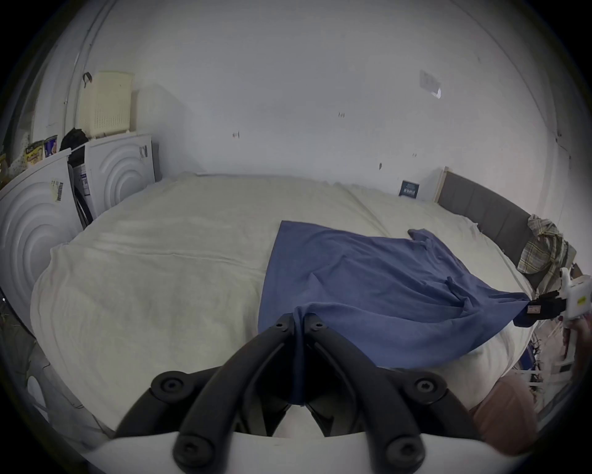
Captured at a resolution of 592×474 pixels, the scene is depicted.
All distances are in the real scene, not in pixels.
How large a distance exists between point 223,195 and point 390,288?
64.5 cm

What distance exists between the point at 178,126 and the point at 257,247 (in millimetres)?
1174

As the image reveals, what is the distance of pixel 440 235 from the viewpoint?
0.595 metres

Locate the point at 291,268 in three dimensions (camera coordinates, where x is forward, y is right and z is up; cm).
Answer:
(34.4, -1.0, -6.1)

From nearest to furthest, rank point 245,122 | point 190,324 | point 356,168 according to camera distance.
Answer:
point 190,324 < point 245,122 < point 356,168

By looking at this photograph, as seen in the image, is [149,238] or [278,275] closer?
[278,275]

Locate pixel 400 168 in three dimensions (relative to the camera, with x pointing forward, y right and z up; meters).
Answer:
(1.079, 0.768, 0.509)

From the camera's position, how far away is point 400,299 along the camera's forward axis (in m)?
0.285

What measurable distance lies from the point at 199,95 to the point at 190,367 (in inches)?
53.47

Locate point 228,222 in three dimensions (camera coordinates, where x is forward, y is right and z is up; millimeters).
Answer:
(476, -193, 43)

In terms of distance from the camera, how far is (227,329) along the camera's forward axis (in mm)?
224

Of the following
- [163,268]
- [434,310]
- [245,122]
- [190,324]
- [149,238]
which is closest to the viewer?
[190,324]

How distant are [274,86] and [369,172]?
2.784 ft

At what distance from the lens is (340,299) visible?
285mm

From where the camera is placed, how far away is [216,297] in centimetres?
26.6

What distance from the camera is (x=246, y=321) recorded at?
0.241 meters

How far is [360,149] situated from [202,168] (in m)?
1.080

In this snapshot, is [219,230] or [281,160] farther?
[281,160]

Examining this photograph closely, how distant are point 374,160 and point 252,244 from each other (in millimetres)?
1066

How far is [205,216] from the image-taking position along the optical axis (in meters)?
0.488

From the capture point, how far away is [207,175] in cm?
93.1

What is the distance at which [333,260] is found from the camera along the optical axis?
37.1 centimetres
